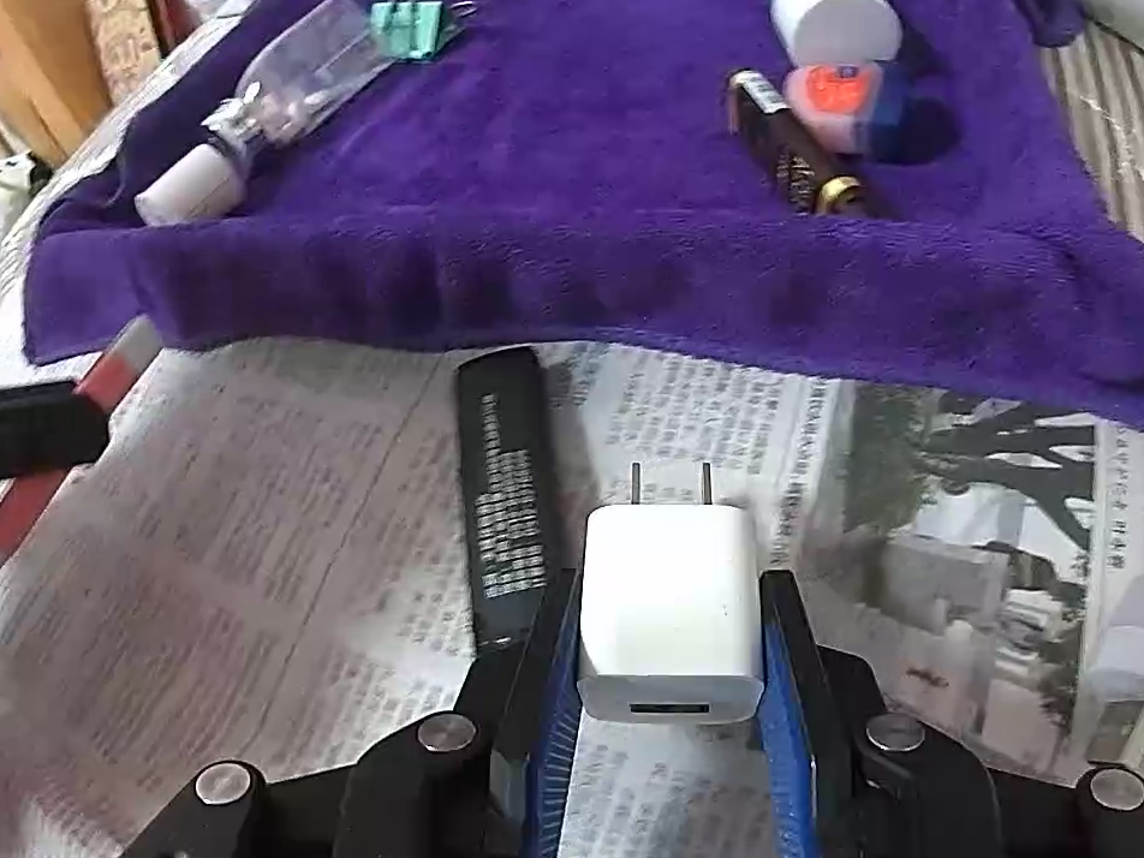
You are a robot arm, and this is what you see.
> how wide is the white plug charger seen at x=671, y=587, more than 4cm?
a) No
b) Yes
a
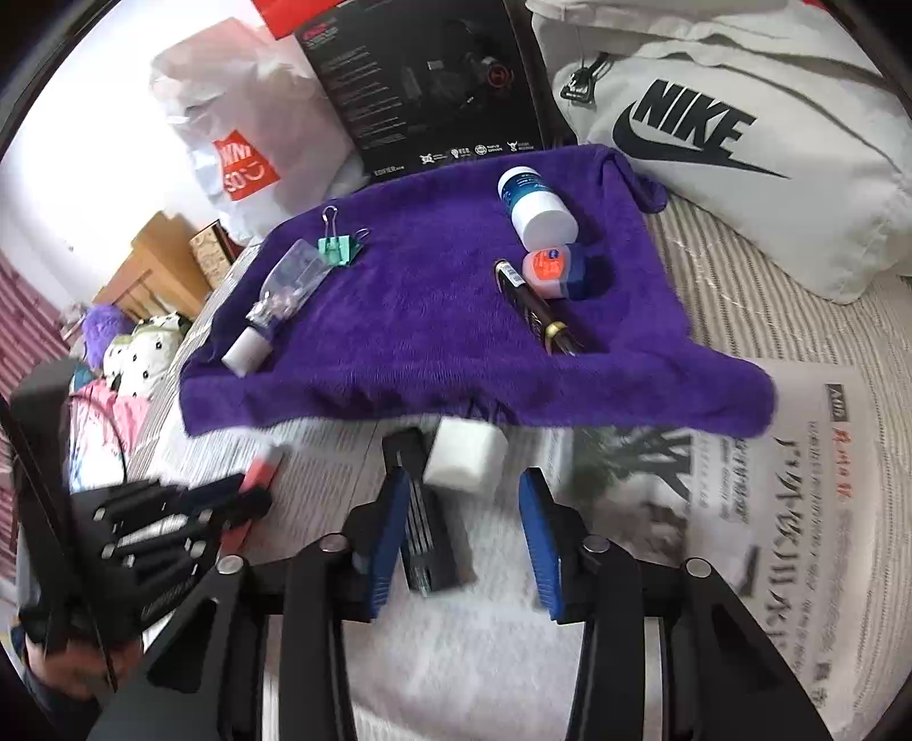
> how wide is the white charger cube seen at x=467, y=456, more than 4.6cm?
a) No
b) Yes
a
